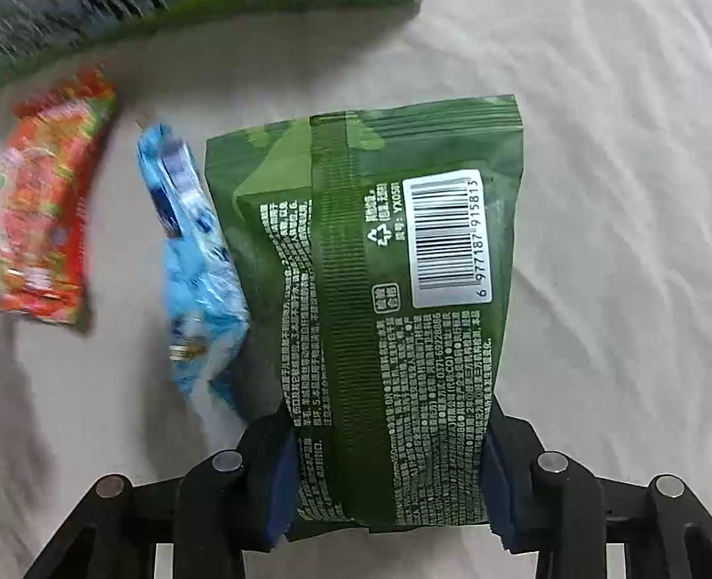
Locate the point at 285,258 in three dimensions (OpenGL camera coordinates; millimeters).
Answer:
(-15, 6, -83)

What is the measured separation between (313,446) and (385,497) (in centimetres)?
2.2

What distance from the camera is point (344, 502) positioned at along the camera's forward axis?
0.306ft

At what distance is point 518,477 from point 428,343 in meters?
0.033

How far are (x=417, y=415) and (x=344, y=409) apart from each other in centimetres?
1.6

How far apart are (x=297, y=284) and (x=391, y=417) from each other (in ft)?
0.114

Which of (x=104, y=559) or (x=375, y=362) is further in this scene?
(x=375, y=362)

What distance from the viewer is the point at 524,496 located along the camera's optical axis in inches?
2.47

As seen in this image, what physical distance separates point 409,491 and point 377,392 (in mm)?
29

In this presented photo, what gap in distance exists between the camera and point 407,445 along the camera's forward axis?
8.6 centimetres

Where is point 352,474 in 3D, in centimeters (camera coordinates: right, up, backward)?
(-0.2, -4.4, -9.1)

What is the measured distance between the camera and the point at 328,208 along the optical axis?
8.1cm

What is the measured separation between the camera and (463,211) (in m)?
0.075

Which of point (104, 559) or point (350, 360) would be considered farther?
point (350, 360)

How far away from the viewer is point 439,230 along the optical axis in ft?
0.249

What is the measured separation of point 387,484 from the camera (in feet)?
0.294

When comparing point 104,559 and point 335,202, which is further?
point 335,202

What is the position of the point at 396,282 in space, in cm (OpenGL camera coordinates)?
(0.8, 0.1, -7.9)

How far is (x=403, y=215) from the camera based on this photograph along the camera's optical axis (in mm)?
77

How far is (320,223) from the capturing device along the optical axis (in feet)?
0.265
